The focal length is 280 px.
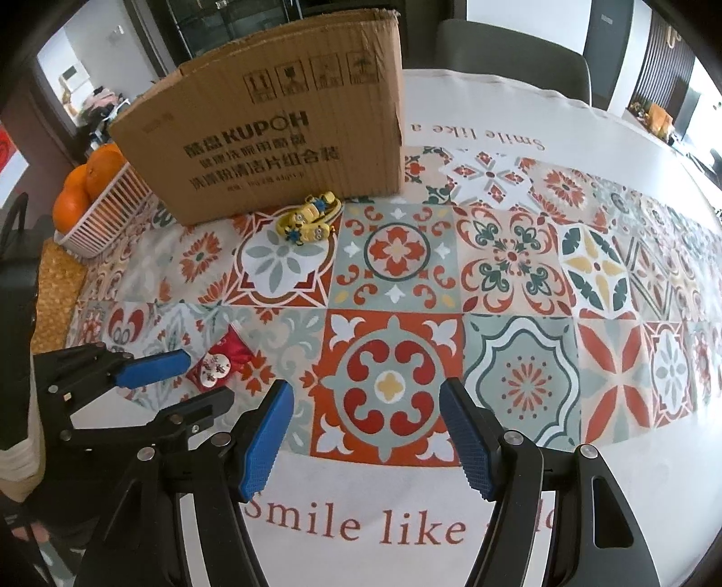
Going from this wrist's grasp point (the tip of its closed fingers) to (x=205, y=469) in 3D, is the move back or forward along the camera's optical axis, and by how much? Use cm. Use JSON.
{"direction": "back", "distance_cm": 7.1}

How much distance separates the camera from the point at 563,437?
137 millimetres

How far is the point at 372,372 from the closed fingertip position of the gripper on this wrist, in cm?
4.3

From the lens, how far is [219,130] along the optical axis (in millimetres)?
147

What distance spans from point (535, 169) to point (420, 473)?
1.000 feet

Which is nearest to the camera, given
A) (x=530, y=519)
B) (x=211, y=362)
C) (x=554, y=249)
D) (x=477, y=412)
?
(x=530, y=519)

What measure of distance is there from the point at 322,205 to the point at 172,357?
6.24 inches

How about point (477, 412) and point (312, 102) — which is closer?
point (477, 412)

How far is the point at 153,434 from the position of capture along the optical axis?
88mm

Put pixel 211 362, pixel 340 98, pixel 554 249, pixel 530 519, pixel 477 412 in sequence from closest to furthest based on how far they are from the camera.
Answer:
pixel 530 519, pixel 477 412, pixel 340 98, pixel 211 362, pixel 554 249

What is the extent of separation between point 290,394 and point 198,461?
5.6cm

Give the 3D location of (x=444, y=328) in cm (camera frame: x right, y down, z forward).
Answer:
(5.2, 1.1, 17.7)

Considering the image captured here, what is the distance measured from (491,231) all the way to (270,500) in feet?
0.847

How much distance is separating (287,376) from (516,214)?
0.226m

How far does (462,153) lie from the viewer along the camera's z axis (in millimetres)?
246

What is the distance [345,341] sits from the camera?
18.2cm

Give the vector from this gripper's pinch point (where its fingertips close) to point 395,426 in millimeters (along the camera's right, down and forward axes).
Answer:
(17, 33, 28)

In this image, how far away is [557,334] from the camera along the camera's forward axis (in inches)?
6.48

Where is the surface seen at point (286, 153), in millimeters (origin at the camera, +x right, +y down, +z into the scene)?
(-58, -116, 177)

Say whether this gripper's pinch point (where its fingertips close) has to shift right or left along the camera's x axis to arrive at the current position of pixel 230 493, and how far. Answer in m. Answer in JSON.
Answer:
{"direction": "left", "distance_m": 0.037}

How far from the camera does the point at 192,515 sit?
0.139 m

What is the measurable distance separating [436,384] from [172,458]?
0.146m

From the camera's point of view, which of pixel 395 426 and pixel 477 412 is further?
pixel 395 426

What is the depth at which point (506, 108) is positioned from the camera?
288mm

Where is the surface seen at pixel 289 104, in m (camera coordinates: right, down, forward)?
(-0.048, -0.132, 0.137)

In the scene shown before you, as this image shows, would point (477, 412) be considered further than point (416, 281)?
No

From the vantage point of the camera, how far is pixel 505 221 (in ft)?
0.677
